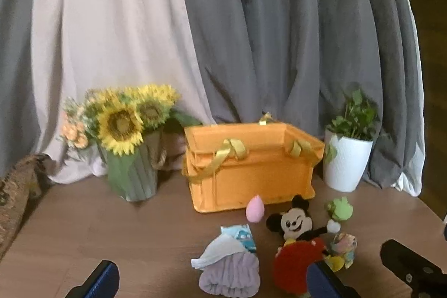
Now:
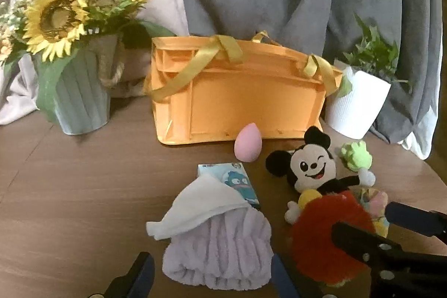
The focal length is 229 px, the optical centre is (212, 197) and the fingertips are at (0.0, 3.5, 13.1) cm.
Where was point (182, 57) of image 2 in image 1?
[207, 156]
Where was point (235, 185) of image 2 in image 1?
[242, 238]
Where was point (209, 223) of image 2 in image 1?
[224, 259]
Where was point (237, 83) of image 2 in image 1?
[245, 169]
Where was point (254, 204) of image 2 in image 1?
[251, 250]
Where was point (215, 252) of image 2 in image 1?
[226, 275]
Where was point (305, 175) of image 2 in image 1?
[288, 230]
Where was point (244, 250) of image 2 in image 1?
[242, 273]
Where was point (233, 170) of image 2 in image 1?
[242, 229]
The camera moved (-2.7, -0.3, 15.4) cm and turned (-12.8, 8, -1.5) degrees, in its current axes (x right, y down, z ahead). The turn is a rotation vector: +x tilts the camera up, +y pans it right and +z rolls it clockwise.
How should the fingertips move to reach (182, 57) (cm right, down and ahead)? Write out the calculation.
Same point in image 1: (207, 156)
Lens distortion: too large to triangulate
Depth by eye ≈ 22.7 cm
Right of the camera ≈ -3.5 cm
Down from the camera ≈ -16.1 cm
From the fingertips = (right, down, depth) - fingertips = (-3.5, -16.1, 22.7) - (0.0, 3.5, 13.1) = (-3.5, -19.6, 9.6) cm
Between the fingers? no
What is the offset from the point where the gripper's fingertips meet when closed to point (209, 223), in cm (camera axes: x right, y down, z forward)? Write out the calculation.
Same point in image 1: (224, 259)
Lens distortion: small
Without the rotation = (224, 259) rotated by (12.8, -8, 1.5) degrees = (191, 206)
Disparity in x = 191 - 209 = -18 px
Pixels from centre = 191 - 212 = -21 px
Depth = (focal length · move right - pixels from centre · move ahead) / disparity = (229 · (-2.7) - (-21) · 15.4) / (-18) = (-618.3 - (-323.4)) / (-18) = -294.9 / (-18) = 16.4 cm
Right of the camera = (x - centre x) · depth / focal length = (209 - 212) · 16.4 / 229 = -0.2 cm
Down from the camera = (y - centre y) · depth / focal length = (223 - 197) · 16.4 / 229 = 1.9 cm
From the fingertips = (right, down, depth) - fingertips = (-0.2, 1.9, 16.4) - (0.0, 3.5, 13.1) = (-0.2, -1.6, 3.3) cm
Between the fingers? no
